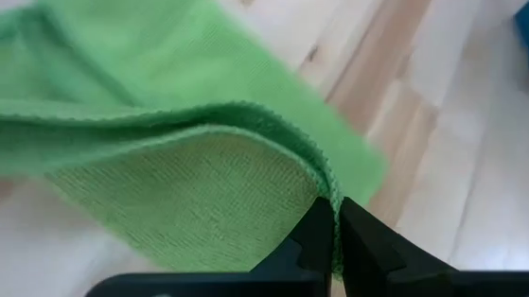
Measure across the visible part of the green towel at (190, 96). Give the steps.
True size ≈ 13.5 cm
Edge pixels: (115, 233), (232, 23)
Size in the image = √((232 - 115)² + (233 - 23)²) = 240 px
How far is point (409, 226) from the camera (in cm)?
19.4
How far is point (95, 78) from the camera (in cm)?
15.2
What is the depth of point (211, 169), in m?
0.152
